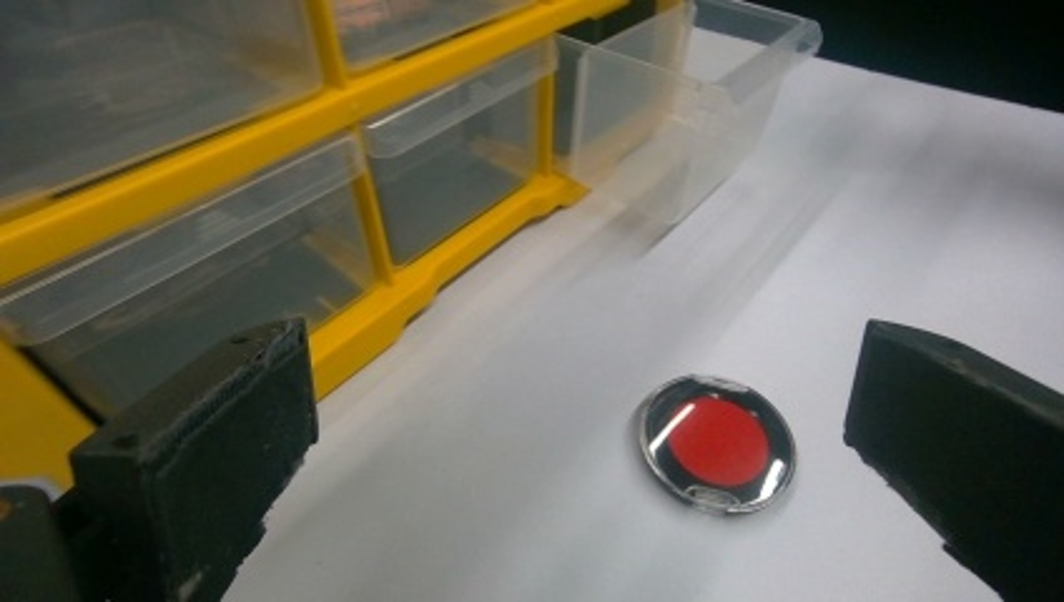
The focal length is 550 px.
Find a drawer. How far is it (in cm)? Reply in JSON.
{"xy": [252, 259], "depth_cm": 20.3}
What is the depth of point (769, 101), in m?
0.324
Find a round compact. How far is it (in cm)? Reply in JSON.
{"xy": [713, 432], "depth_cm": 22.7}
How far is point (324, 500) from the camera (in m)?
0.215
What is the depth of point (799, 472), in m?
0.223
